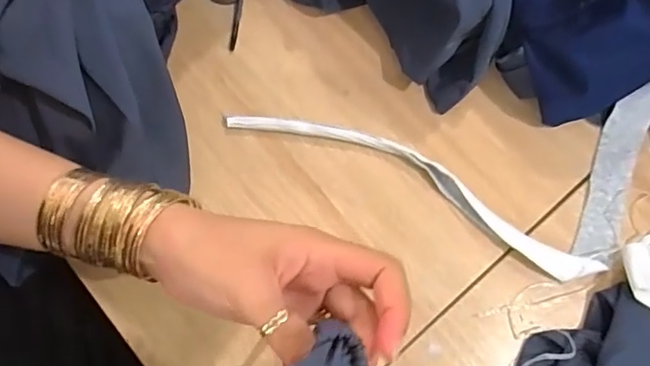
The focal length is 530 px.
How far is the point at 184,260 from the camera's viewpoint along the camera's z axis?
25.2 centimetres

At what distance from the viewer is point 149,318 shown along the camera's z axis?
1.238 feet

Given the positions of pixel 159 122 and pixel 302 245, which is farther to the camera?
pixel 159 122

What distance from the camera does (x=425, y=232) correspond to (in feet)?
1.37

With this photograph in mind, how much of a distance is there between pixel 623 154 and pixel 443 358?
0.22 metres

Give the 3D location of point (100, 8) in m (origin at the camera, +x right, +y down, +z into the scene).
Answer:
(-0.150, -0.116, 0.347)

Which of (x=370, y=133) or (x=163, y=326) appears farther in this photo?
(x=370, y=133)

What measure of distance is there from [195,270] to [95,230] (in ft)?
0.23

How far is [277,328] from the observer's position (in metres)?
0.24

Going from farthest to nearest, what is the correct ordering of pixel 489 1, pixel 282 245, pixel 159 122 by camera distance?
1. pixel 489 1
2. pixel 159 122
3. pixel 282 245

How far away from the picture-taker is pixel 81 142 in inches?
13.18

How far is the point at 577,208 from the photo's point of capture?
429 millimetres

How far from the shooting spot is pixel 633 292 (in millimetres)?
385

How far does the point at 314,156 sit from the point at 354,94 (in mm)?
65

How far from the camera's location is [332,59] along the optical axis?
456 millimetres

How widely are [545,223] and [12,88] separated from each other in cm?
39.5

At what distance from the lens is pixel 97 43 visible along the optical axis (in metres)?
0.34

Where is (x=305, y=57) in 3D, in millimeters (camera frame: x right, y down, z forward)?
(-18, -107, 455)

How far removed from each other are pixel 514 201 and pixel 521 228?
0.02m

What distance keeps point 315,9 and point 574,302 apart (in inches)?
12.18

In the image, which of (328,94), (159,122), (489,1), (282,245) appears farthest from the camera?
(328,94)

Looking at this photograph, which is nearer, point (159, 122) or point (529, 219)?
point (159, 122)

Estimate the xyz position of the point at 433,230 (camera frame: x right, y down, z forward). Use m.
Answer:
(0.083, 0.037, 0.419)
